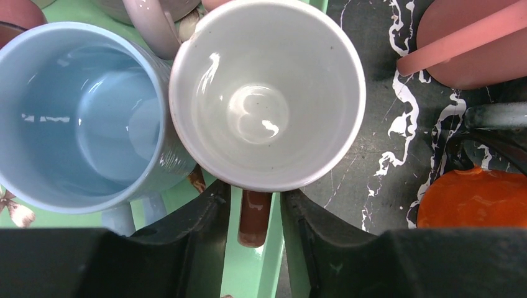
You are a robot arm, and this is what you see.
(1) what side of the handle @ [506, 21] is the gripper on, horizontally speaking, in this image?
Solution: left
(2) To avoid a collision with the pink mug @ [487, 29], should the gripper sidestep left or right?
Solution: left
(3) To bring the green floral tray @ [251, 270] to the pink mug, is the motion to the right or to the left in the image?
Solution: right
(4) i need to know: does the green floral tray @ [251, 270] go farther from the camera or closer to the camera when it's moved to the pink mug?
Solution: closer
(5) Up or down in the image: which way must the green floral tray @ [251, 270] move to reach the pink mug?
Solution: up
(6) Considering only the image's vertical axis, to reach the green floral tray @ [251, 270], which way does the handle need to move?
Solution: down
